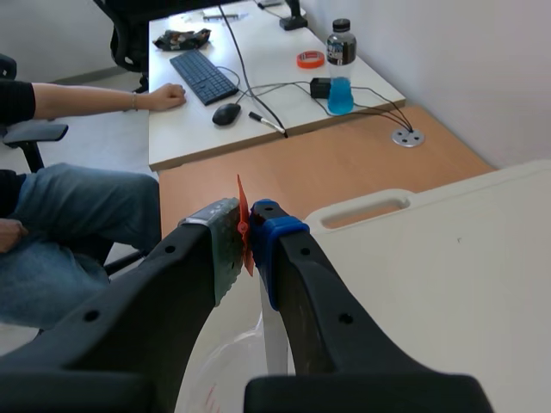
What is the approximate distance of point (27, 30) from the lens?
8.049 feet

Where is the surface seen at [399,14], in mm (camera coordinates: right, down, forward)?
(303, -489, 854)

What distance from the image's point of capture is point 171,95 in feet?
3.29

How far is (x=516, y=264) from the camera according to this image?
12.18 inches

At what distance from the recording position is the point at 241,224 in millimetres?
124

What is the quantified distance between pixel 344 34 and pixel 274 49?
0.53 m

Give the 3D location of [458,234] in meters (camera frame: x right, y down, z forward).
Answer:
(0.180, 0.030, 0.339)

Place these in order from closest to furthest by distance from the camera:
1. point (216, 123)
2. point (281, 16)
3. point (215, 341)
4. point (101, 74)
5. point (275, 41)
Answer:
point (215, 341) < point (216, 123) < point (275, 41) < point (281, 16) < point (101, 74)

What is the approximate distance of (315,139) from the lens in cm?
83.2

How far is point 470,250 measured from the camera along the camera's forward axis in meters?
0.33

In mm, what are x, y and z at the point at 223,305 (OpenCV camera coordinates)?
(-54, 94, 315)

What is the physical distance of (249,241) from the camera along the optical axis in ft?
0.42

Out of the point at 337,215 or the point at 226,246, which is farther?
the point at 337,215

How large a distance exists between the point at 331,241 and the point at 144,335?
290mm

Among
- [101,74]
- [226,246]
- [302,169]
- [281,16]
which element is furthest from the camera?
[101,74]

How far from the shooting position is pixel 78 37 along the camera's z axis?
2578mm

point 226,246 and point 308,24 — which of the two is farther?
point 308,24

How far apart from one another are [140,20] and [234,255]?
119.7 cm

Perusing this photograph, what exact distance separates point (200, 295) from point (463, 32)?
0.79 m

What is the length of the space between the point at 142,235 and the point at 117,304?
115.9 centimetres

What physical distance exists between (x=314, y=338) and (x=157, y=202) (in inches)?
45.07

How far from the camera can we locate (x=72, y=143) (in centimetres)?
227.3

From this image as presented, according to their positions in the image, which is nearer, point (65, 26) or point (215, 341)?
point (215, 341)
